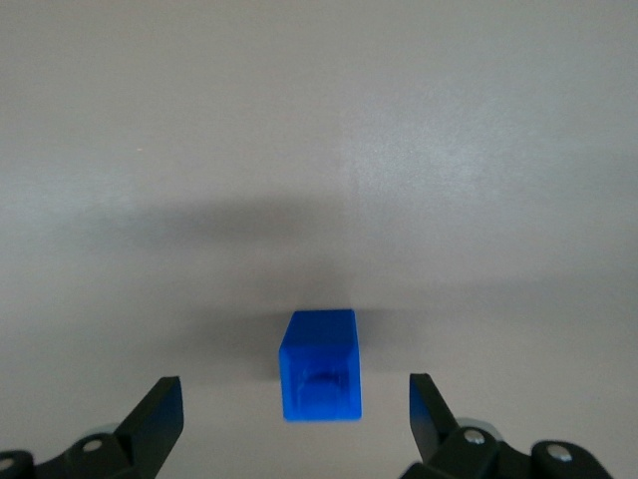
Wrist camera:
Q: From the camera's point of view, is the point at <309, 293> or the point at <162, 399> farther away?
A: The point at <309, 293>.
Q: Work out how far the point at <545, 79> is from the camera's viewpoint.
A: 25.7cm.
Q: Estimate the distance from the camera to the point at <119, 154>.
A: 27.5cm.
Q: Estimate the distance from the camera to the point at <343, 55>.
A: 26.0cm.
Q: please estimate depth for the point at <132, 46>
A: 26.5cm.
